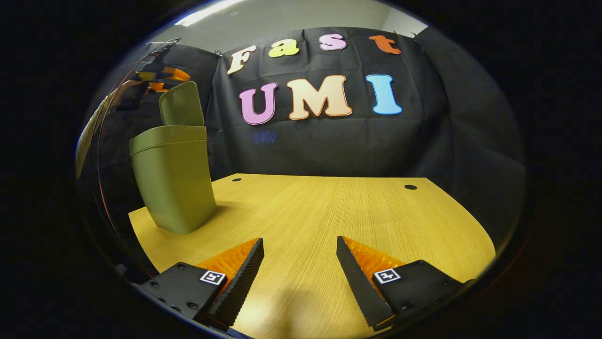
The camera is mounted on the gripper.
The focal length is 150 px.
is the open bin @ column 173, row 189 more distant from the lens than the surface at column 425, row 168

No

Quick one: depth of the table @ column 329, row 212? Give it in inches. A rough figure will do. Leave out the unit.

16

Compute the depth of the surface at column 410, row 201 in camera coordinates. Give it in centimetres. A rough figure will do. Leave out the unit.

41

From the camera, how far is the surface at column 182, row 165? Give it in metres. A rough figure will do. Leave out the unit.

0.29

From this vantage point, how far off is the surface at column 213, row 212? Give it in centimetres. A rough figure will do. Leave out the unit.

43

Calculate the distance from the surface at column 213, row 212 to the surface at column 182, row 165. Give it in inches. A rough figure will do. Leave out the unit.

8

